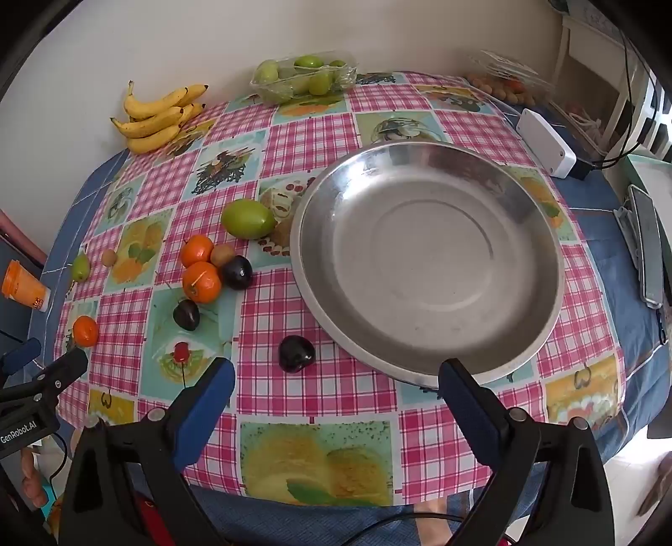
object width the dark cherry at <295, 351>: 27mm
distance camera to the dark cherry at <295, 351>: 177mm
point-to-point distance the dark cherry at <295, 351>–the brown fruit at <222, 253>: 117mm
